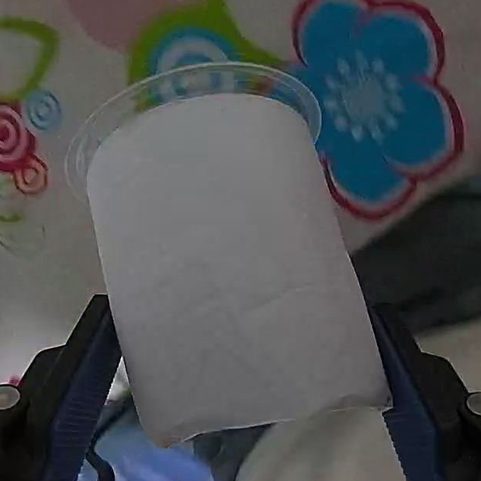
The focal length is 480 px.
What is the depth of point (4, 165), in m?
0.185
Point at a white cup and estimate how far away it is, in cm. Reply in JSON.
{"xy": [226, 263], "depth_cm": 10.0}
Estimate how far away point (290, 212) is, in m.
0.108
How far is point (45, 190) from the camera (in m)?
0.188
